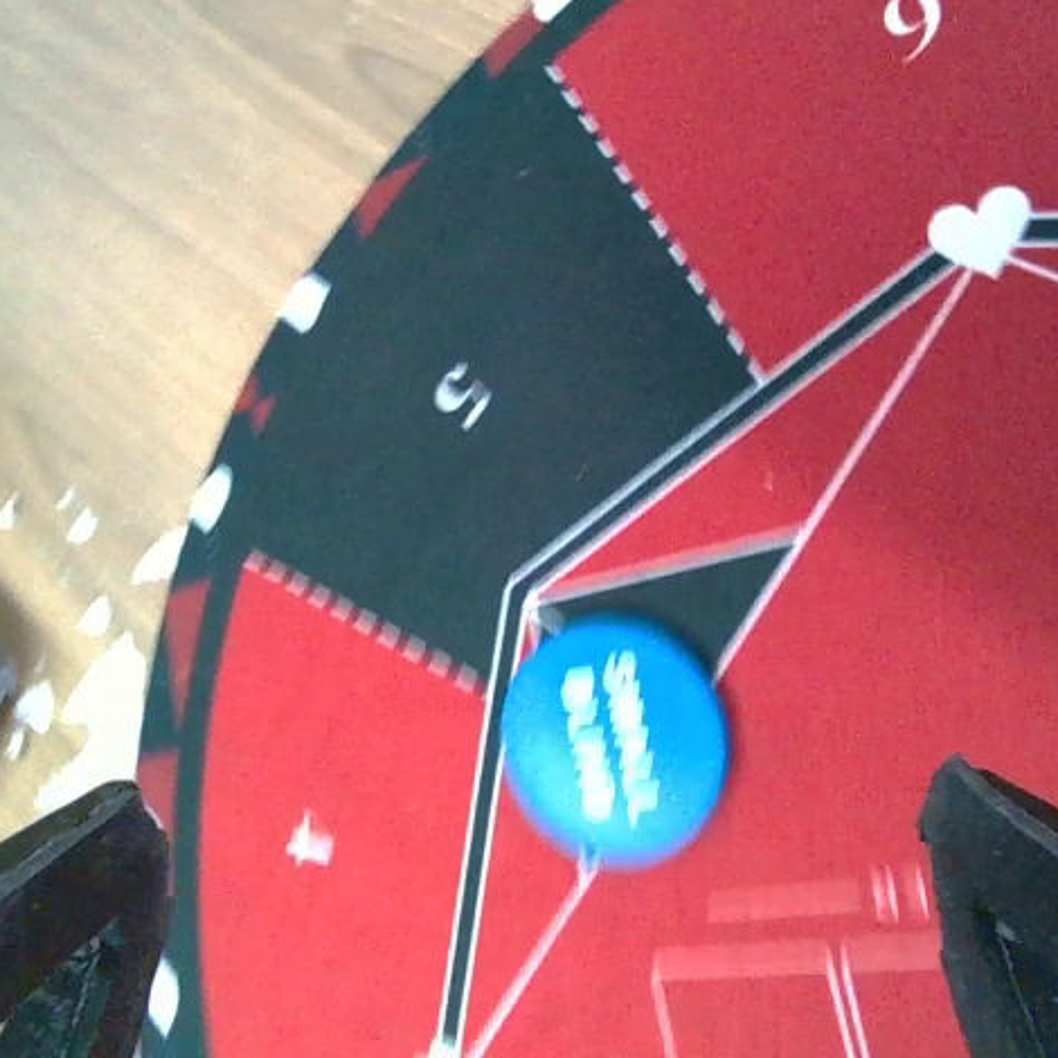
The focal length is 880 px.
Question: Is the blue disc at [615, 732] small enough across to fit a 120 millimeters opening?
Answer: Yes

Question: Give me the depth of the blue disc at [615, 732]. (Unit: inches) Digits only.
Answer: 7.0

